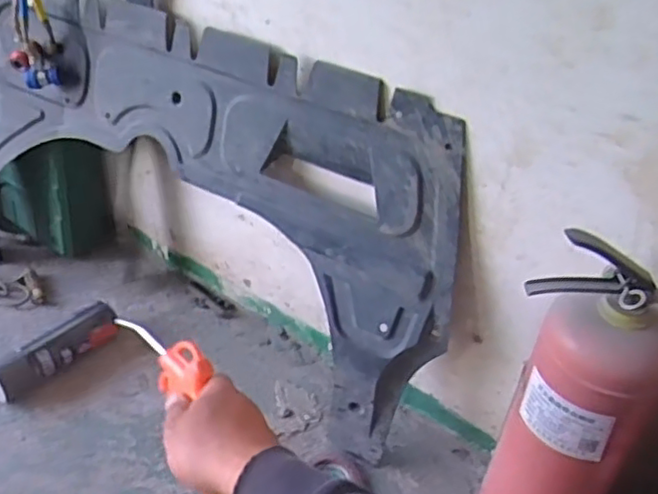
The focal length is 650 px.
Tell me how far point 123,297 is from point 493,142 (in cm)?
73.2

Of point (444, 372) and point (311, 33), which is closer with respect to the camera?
point (311, 33)

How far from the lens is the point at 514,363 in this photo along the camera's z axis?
83.4cm

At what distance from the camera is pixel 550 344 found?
62.9cm

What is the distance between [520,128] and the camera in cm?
69.0

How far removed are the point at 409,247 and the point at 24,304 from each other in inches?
27.72

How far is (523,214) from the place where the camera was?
2.431ft

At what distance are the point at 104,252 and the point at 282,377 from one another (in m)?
0.442

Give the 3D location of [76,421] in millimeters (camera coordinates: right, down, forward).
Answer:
(-367, 253, 958)

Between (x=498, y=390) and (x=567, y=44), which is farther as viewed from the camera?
(x=498, y=390)

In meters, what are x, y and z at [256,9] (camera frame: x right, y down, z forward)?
(-0.094, -0.309, 0.826)

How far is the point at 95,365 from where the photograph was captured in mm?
1047

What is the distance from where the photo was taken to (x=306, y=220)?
86.0 cm

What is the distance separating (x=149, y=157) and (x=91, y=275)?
0.256m

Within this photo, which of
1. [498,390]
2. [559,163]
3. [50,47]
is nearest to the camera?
[559,163]

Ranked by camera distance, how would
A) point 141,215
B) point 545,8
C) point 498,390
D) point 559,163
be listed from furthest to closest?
point 141,215, point 498,390, point 559,163, point 545,8

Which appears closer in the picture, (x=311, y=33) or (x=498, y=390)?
(x=311, y=33)

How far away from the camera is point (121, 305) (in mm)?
1136

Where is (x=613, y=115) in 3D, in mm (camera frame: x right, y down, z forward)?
(281, -130, 629)

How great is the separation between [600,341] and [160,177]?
0.770m

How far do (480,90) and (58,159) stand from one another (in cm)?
75.1

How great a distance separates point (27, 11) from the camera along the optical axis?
37.95 inches

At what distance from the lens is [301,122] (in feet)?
2.742
